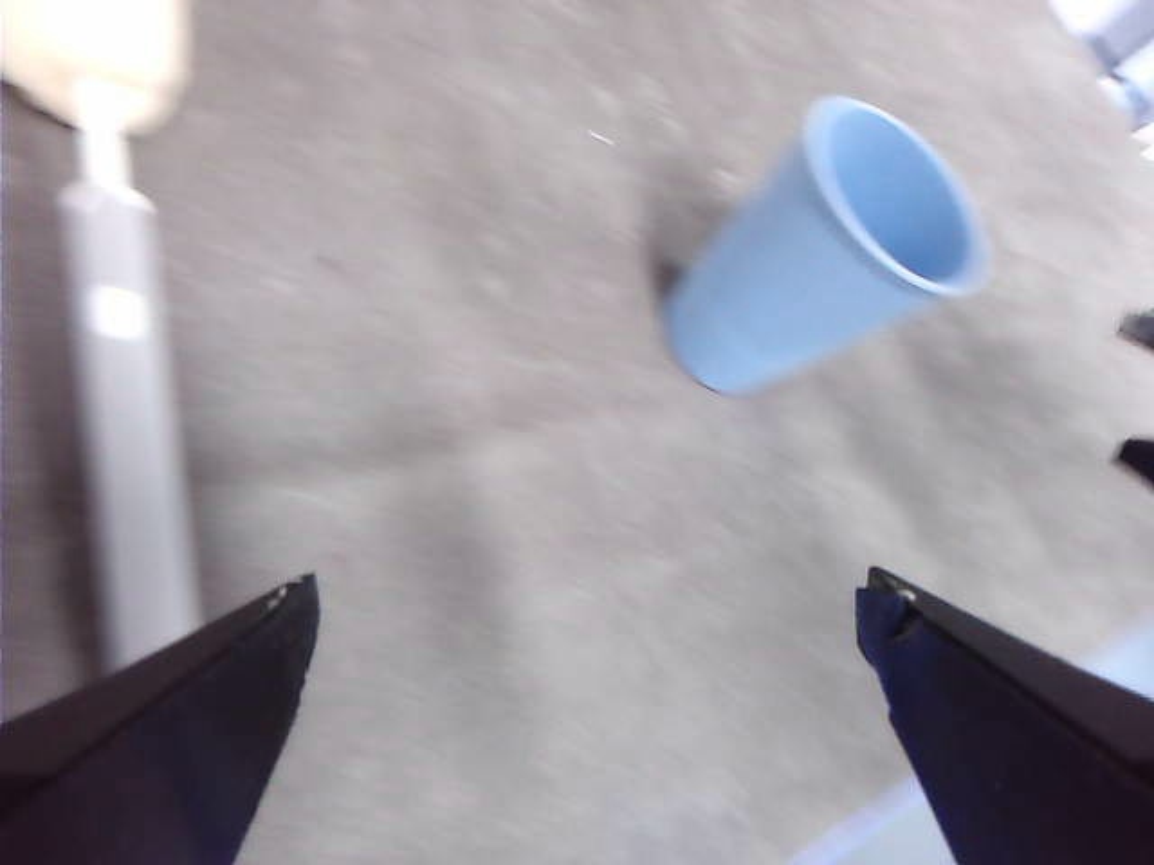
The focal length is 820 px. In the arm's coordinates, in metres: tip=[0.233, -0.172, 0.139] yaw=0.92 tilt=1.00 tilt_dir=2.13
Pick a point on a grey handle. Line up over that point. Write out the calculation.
Grey handle: pixel (137, 496)
Going straight down, the gripper lands at: (372, 744)
Error right in the image ≈ -0.074 m
Error up in the image ≈ 0.057 m
Image right, in the arm's axes = (cos(yaw), sin(yaw)) = (cos(0.92), sin(0.92)) = (0.606, 0.796)
Image up, in the arm's axes = (-sin(yaw), cos(yaw)) = (-0.796, 0.606)
Move = error right · image right + error up · image up = -0.074 · (0.606, 0.796) + 0.057 · (-0.796, 0.606) = (-0.090, -0.024) m
Goal = tip + move = (0.233, -0.172) + (-0.090, -0.024) = (0.143, -0.196) m
Distance to move = √((-0.090)² + (-0.024)²) = 0.093 m
Lined up already (within 0.02 m)? 0.093 ≥ 0.02, so no
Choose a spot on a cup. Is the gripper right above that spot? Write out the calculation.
Cup: pixel (859, 233)
Going straight down, the gripper lands at: (372, 744)
Error right in the image ≈ 0.107 m
Error up in the image ≈ 0.145 m
Image right, in the arm's axes = (cos(yaw), sin(yaw)) = (cos(0.92), sin(0.92)) = (0.606, 0.796)
Image up, in the arm's axes = (-sin(yaw), cos(yaw)) = (-0.796, 0.606)
Move = error right · image right + error up · image up = 0.107 · (0.606, 0.796) + 0.145 · (-0.796, 0.606) = (-0.051, 0.173) m
Goal = tip + move = (0.233, -0.172) + (-0.051, 0.173) = (0.182, 0.001) m
Distance to move = √((-0.051)² + 0.173²) = 0.180 m
Lined up (within 0.02 m)? 0.180 ≥ 0.02, so no
